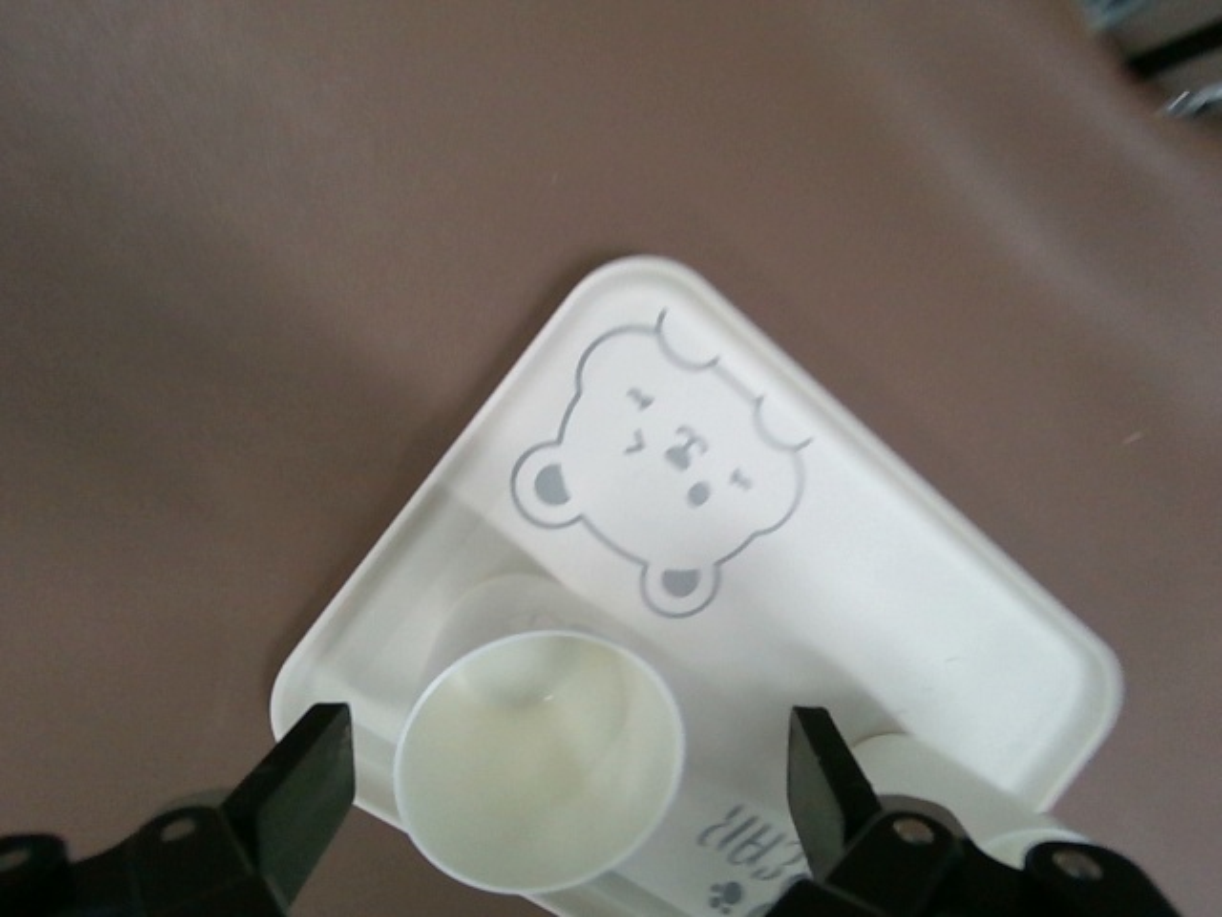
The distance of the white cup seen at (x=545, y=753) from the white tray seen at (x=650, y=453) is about 4.4 inches.
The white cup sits 9.8 inches from the camera.
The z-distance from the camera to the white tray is 10.8 inches.
